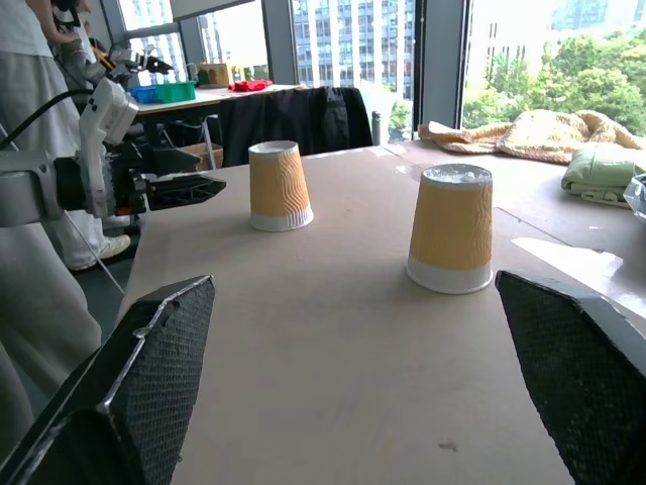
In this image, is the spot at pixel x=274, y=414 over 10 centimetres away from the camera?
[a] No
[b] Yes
b
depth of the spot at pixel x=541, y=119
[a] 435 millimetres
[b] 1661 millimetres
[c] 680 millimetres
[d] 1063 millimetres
c
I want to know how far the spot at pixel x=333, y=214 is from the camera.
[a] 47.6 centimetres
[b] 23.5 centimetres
a
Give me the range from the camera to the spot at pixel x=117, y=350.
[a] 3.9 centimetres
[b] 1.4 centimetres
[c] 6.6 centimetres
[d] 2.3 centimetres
c
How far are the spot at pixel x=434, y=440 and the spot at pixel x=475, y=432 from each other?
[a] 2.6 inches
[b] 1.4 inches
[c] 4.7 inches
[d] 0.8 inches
d
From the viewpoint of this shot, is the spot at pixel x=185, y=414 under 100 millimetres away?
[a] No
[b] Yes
b
